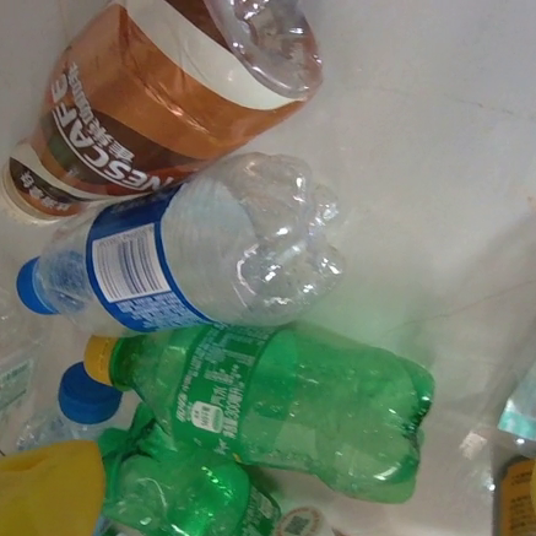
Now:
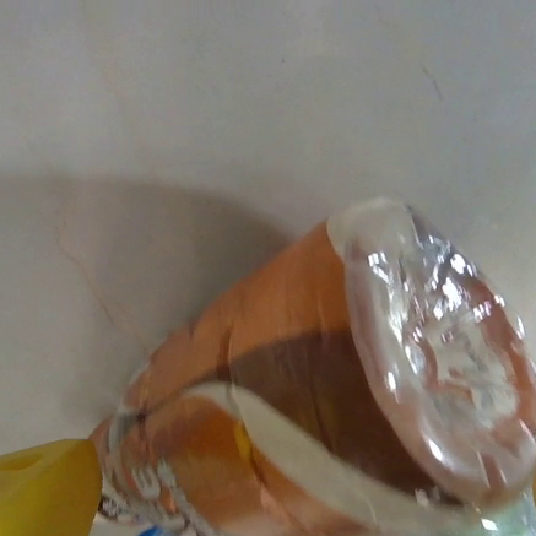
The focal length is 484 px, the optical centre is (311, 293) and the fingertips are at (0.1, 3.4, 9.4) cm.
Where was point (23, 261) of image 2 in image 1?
out of view
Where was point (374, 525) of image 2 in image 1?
[183, 56]
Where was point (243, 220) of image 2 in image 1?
out of view
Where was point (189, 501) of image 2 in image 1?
[82, 87]
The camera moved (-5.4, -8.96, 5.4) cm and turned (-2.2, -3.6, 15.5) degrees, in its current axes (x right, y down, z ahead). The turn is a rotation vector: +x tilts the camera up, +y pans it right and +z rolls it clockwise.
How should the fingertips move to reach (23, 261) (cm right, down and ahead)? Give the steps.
Match in image 1: out of view, so can't triangulate
Depth by eye ≈ 15.2 cm
Right of the camera = (x - centre x) · depth / focal length = (23 - 311) · 15.2 / 484 = -9.0 cm
Down from the camera = (y - centre y) · depth / focal length = (261 - 293) · 15.2 / 484 = -1.0 cm
Offset = (right, down, depth) - fingertips = (-9.0, -1.0, 15.2) - (0.1, 3.4, 9.4) = (-9.1, -4.4, 5.8) cm
Between the fingers? no
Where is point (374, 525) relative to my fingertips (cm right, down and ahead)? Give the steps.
Match in image 1: (183, 56)
Lens distortion: small
Without the rotation = (183, 56) rotated by (2.2, 3.6, -15.5) degrees = (152, 77)
Shift in y = 77 - 525 = -448 px
Pixels from centre = 77 - 293 = -216 px
Depth = (focal length · move down - pixels from centre · move ahead) / shift = (484 · (-8.96) - (-216) · 5.4) / (-448) = (-4336.64 - (-1166.4)) / (-448) = -3170.24 / (-448) = 7.1 cm
Right of the camera = (x - centre x) · depth / focal length = (374 - 311) · 7.1 / 484 = 0.9 cm
Down from the camera = (y - centre y) · depth / focal length = (525 - 293) · 7.1 / 484 = 3.4 cm
Offset = (right, down, depth) - fingertips = (0.9, 3.4, 7.1) - (0.1, 3.4, 9.4) = (0.8, 0.0, -2.3) cm
Between the fingers? yes
